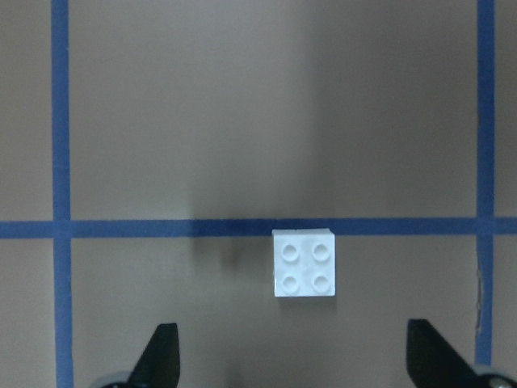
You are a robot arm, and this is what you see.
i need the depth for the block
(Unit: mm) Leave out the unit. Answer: 192
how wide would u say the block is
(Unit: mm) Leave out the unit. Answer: 31
